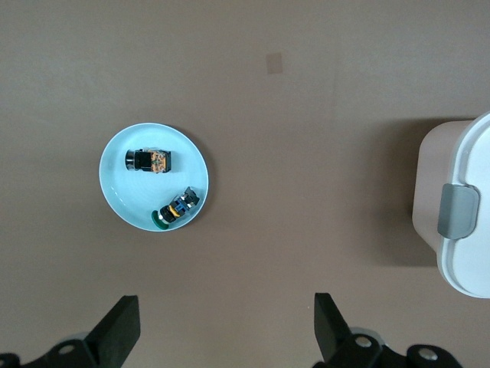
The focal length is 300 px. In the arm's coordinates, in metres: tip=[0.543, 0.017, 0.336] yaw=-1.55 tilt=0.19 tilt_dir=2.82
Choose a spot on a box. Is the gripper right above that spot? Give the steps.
Box: at (467, 215)
Spot straight below the gripper: (254, 170)
Error right in the picture ≈ 0.253 m
Error up in the picture ≈ -0.021 m
Picture right, in the arm's axes = (cos(yaw), sin(yaw)) = (cos(-1.55), sin(-1.55)) = (0.021, -1.000)
Picture up, in the arm's axes = (-sin(yaw), cos(yaw)) = (1.000, 0.021)
Move = error right × picture right + error up × picture up = 0.253 × (0.021, -1.000) + (-0.021) × (1.000, 0.021) = (-0.016, -0.253) m
Target = tip + move = (0.543, 0.017) + (-0.016, -0.253) = (0.527, -0.236) m
Distance to move = √((-0.016)² + (-0.253)²) = 0.254 m
Lined up (within 0.02 m)? 0.254 ≥ 0.02, so no
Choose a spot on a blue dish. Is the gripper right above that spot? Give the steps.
Blue dish: at (122, 200)
Spot straight below the gripper: (254, 170)
Error right in the picture ≈ -0.230 m
Error up in the picture ≈ -0.050 m
Picture right, in the arm's axes = (cos(yaw), sin(yaw)) = (cos(-1.55), sin(-1.55)) = (0.021, -1.000)
Picture up, in the arm's axes = (-sin(yaw), cos(yaw)) = (1.000, 0.021)
Move = error right × picture right + error up × picture up = -0.230 × (0.021, -1.000) + (-0.050) × (1.000, 0.021) = (-0.055, 0.229) m
Target = tip + move = (0.543, 0.017) + (-0.055, 0.229) = (0.488, 0.246) m
Distance to move = √((-0.055)² + 0.229²) = 0.236 m
Lined up (within 0.02 m)? 0.236 ≥ 0.02, so no
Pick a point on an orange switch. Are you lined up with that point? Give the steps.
Orange switch: at (149, 160)
Spot straight below the gripper: (254, 170)
Error right in the picture ≈ -0.165 m
Error up in the picture ≈ 0.024 m
Picture right, in the arm's axes = (cos(yaw), sin(yaw)) = (cos(-1.55), sin(-1.55)) = (0.021, -1.000)
Picture up, in the arm's axes = (-sin(yaw), cos(yaw)) = (1.000, 0.021)
Move = error right × picture right + error up × picture up = -0.165 × (0.021, -1.000) + 0.024 × (1.000, 0.021) = (0.021, 0.166) m
Target = tip + move = (0.543, 0.017) + (0.021, 0.166) = (0.564, 0.183) m
Distance to move = √(0.021² + 0.166²) = 0.167 m
Lined up (within 0.02 m)? 0.167 ≥ 0.02, so no
